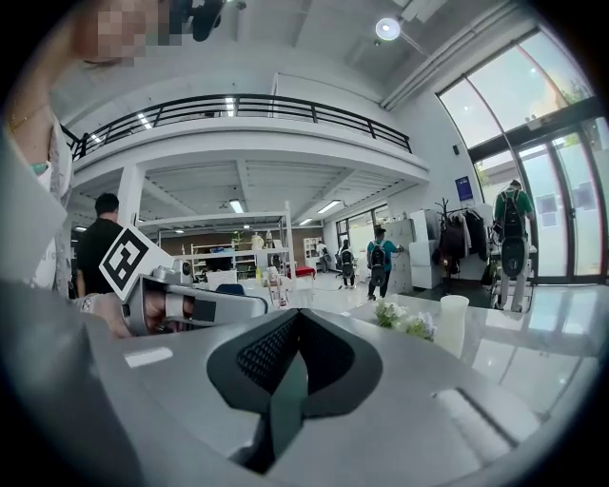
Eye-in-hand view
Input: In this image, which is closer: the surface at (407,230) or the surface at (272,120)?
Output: the surface at (272,120)
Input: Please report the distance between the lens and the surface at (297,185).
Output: about 3.28 m
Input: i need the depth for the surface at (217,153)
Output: about 1.48 m
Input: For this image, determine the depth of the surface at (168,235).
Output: about 4.40 m
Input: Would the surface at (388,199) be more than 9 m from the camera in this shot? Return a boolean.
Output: false
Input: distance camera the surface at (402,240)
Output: about 3.03 m
